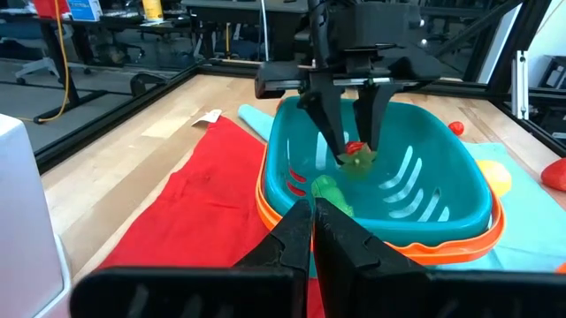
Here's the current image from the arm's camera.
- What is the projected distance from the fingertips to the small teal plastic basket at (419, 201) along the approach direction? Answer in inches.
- About 6.4 inches.
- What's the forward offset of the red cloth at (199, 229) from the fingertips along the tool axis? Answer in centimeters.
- About 13.9 centimeters.
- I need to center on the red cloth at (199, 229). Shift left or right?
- Left.
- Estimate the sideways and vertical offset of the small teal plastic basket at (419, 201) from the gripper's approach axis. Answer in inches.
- 4.9 inches right and 3.2 inches down.
